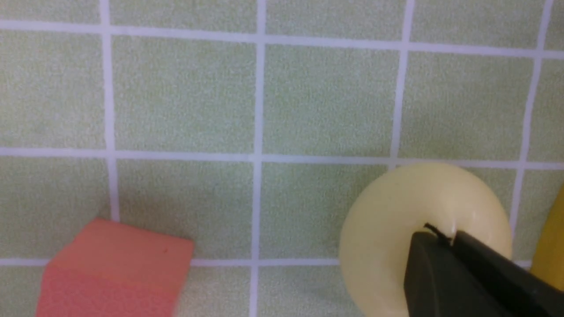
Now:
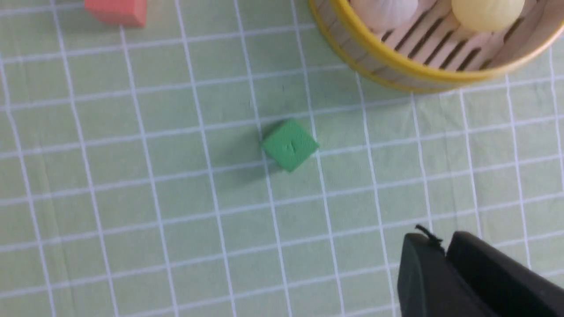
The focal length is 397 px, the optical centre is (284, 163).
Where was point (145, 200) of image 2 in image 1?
out of view
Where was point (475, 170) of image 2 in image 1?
out of view
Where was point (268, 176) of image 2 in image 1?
out of view
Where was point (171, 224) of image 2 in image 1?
out of view
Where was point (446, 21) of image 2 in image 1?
out of view
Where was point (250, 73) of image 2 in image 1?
out of view
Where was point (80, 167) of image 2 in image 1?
out of view
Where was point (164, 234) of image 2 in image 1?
out of view
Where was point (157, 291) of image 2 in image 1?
out of view
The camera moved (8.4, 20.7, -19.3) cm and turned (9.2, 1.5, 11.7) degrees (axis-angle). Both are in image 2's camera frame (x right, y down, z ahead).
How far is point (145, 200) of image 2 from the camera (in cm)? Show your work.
Same point in image 1: out of view, so can't triangulate
Depth by eye ≈ 33.2 cm
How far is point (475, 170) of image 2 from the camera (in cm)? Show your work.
Same point in image 1: out of view, so can't triangulate
Depth by eye ≈ 37.0 cm
